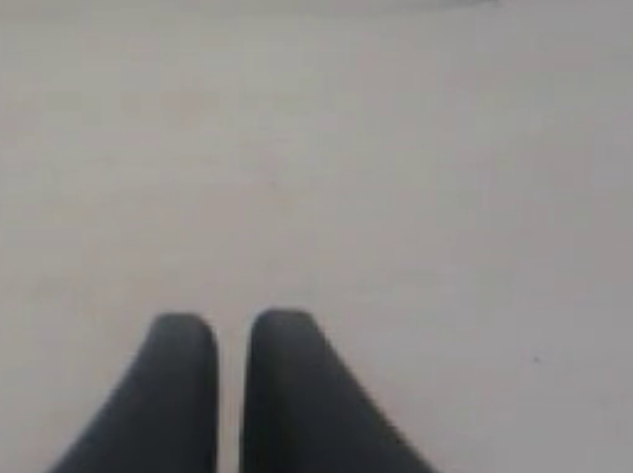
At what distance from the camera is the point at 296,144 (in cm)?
49.7

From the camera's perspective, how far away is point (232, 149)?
0.50 metres

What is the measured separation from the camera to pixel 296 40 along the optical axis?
0.57 metres

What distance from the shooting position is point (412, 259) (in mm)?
437

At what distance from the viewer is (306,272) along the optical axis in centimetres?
43.4

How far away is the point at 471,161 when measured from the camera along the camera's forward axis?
0.48 m

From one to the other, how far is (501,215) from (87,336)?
0.517 feet

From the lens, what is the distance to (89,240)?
454 millimetres

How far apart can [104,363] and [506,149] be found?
0.19 m

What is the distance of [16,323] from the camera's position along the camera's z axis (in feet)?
1.38

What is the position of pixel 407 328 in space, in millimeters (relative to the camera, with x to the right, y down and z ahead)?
(30, 30, 408)

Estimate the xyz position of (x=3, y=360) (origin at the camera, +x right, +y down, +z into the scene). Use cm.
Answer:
(-10.5, 4.2, 40.5)

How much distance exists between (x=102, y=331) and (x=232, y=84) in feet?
0.54

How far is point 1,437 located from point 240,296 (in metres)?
0.10

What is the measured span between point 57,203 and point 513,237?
0.575 ft

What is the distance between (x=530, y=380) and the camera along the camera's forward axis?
0.39 m

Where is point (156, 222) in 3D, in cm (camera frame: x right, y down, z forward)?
(-6.1, -0.5, 46.0)
